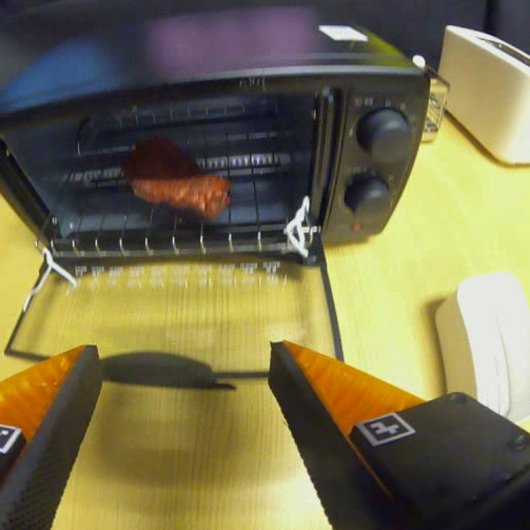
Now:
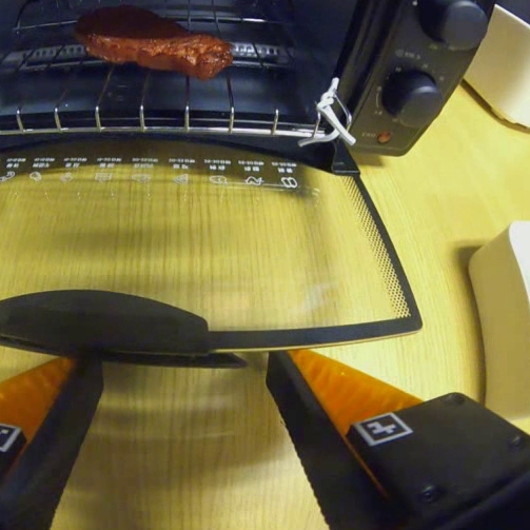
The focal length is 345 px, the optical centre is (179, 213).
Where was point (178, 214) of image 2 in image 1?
[206, 301]
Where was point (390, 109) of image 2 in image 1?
[352, 209]
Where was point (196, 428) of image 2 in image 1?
[215, 435]
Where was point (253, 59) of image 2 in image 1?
[259, 169]
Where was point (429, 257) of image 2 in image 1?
[400, 314]
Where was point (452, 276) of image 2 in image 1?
[420, 327]
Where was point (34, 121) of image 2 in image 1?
[106, 245]
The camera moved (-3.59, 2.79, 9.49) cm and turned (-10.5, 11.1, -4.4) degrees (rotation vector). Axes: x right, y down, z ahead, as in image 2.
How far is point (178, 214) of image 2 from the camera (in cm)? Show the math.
Match in image 1: (206, 301)
Lens distortion: too large to triangulate
Estimated depth ≈ 19.7 cm
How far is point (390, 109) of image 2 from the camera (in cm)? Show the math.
Match in image 1: (352, 209)
Lens distortion: too large to triangulate
Estimated depth ≈ 16.0 cm
